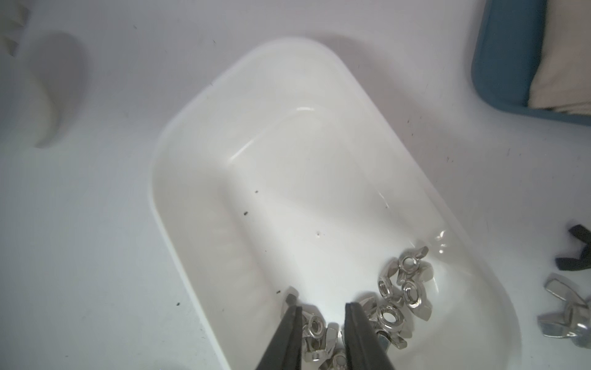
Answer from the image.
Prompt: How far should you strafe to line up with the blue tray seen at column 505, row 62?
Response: That's 6.3 inches to the right.

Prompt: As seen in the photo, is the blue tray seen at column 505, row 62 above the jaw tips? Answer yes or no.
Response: Yes.

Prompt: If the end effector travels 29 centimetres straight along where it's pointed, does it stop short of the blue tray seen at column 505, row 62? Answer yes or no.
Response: No.

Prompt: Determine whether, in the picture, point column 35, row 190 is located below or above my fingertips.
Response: In the picture, point column 35, row 190 is above the fingertips.

